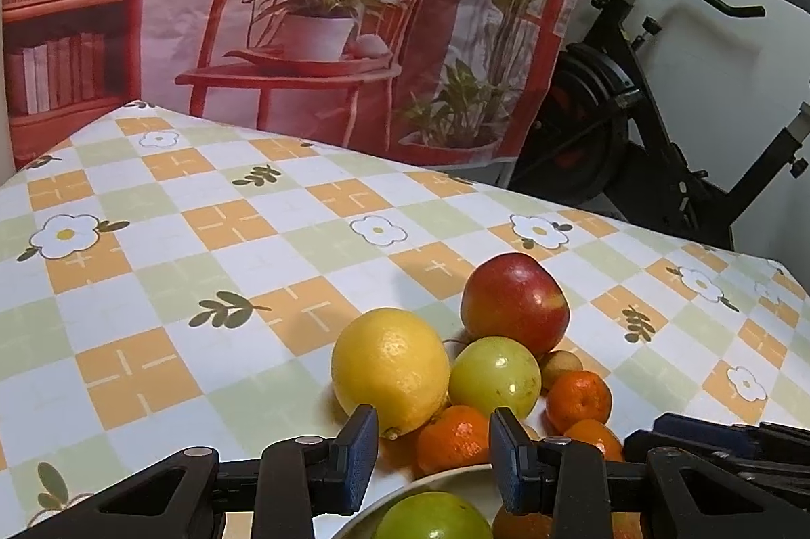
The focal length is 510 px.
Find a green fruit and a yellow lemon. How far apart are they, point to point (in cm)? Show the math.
Green fruit: at (427, 523), depth ≈ 16.1 cm
Yellow lemon: at (390, 362), depth ≈ 21.7 cm
Difference in the image plane ≈ 5.2 cm
Depth difference = 21.7 - 16.1 = 5.6 cm
Distance = √(difference in the image plane² + depth difference²) = √(5.2² + 5.6²) = 7.6 cm
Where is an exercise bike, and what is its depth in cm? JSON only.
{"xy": [578, 154], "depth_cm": 134.9}
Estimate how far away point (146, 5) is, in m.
0.545
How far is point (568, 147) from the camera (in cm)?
136.0
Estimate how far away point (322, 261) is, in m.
0.336
